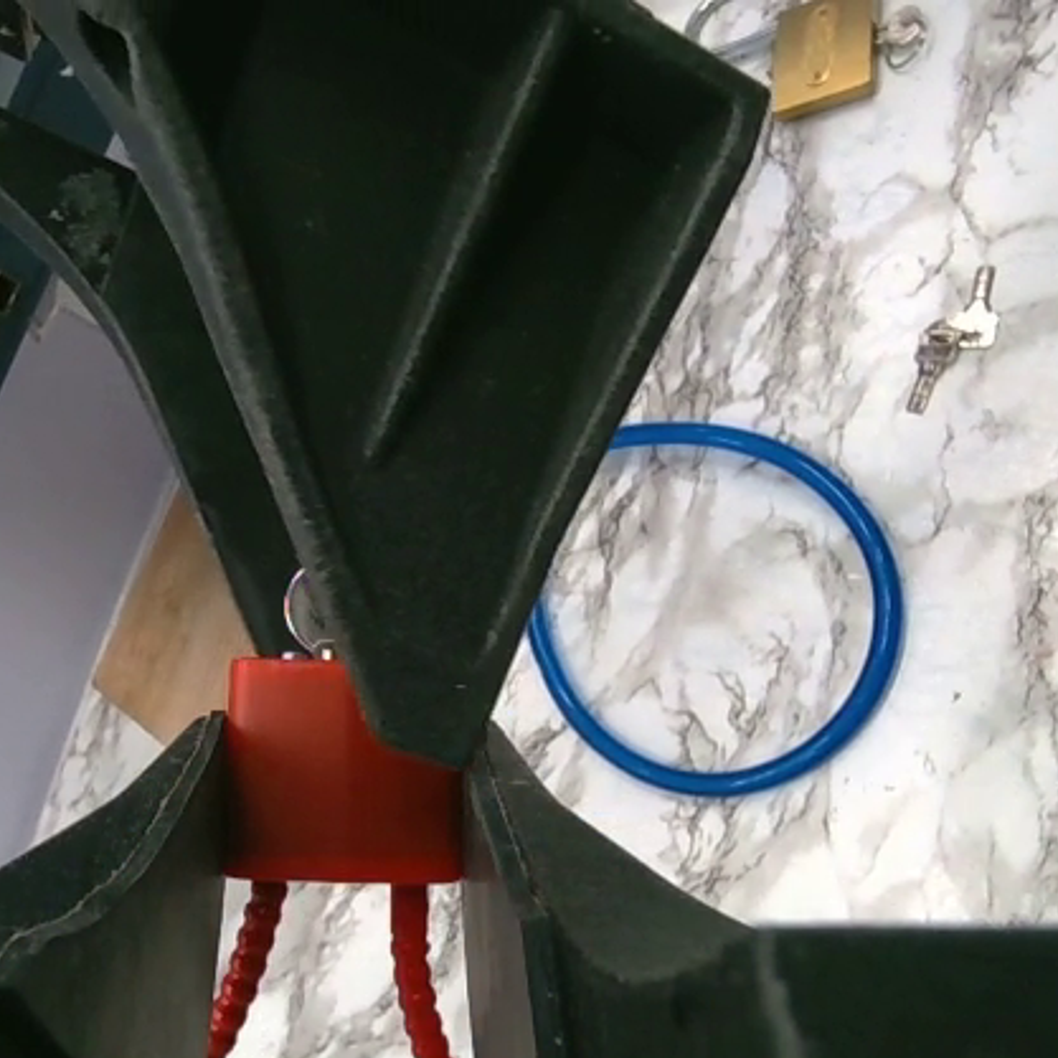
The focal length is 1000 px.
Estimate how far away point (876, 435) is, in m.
0.472
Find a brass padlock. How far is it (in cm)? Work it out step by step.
Position in the image: (820, 52)
Opposite edges: (772, 60), (876, 60)
Size in pixels = 876 - 772 = 104 px
Actual size ≈ 5.5 cm
Distance from the camera = focal length * actual size / size in pixels = 1000 * 5.5 / 104 = 52.9 cm
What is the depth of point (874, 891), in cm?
42.4
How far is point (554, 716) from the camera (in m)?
0.542
